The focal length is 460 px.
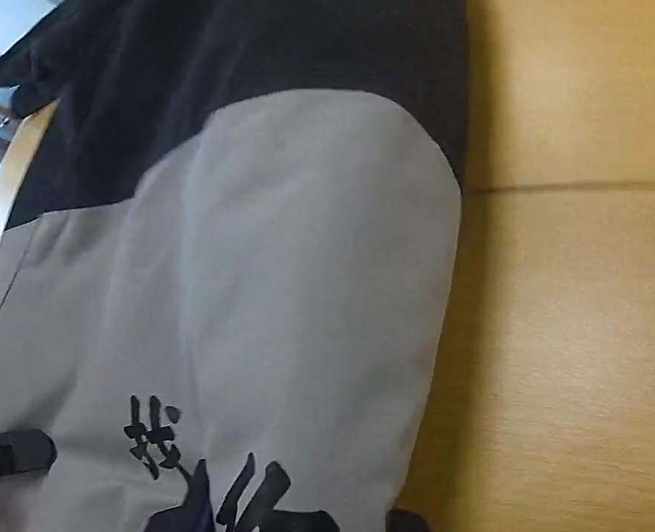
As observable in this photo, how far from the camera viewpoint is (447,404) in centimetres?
12.6

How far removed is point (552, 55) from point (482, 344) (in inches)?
4.95

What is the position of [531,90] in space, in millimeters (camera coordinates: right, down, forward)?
(80, -72, 159)

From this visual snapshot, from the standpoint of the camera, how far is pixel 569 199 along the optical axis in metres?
0.135

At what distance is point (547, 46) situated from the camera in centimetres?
16.3

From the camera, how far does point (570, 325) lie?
118 mm

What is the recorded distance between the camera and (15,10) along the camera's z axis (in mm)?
1696

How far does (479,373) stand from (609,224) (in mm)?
64

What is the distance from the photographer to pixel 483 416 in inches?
4.69

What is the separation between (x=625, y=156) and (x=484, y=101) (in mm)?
60

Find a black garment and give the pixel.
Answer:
[85, 22]

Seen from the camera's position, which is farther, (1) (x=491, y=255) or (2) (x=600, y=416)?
(1) (x=491, y=255)

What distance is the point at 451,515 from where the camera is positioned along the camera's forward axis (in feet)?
0.362

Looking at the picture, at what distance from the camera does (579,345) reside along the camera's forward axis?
11.5 cm

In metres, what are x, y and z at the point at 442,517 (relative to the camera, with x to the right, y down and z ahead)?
(0.034, 0.068, 0.111)

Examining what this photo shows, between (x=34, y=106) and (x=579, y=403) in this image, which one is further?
(x=34, y=106)

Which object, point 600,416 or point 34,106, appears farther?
point 34,106
